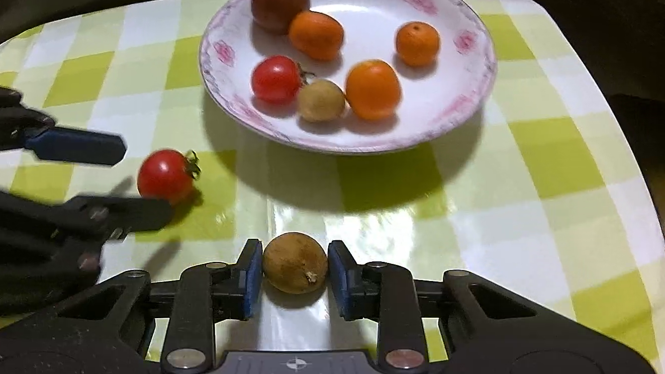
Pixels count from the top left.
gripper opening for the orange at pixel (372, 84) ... 30 mm
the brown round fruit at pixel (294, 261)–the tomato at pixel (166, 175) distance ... 85 mm
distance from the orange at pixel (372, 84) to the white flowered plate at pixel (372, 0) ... 116 mm
